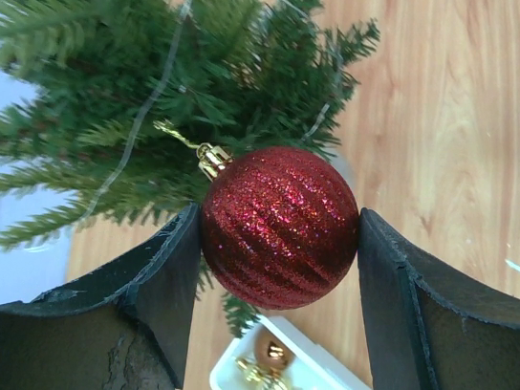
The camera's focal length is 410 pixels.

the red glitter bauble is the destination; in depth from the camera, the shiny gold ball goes closer
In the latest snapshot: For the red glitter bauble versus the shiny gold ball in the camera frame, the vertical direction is up.
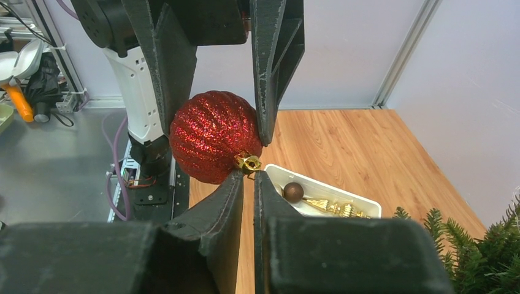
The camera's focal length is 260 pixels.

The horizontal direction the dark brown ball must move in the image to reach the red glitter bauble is left.
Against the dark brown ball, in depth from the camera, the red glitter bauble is closer.
